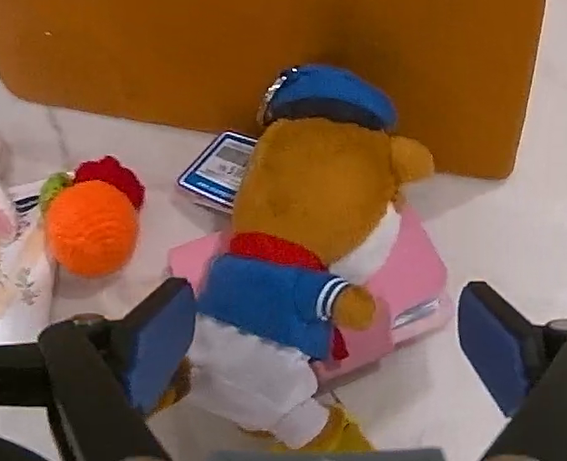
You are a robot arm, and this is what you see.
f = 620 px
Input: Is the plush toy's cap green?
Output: No, the cap is blue.
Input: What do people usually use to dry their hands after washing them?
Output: A towel
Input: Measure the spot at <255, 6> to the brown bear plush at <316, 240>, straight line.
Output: 3.7 inches
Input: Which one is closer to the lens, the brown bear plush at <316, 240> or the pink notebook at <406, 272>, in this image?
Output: the brown bear plush
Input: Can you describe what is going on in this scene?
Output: A gripper is positioned over a pale surface where a plush toy in an outfit lies on top of a few other items. A small crocheted object sits off to the left, and a large brown panel is at the top.
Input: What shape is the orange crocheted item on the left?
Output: Round, like a ball
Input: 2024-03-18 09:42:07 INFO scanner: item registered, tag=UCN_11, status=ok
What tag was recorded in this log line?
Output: UCN_11
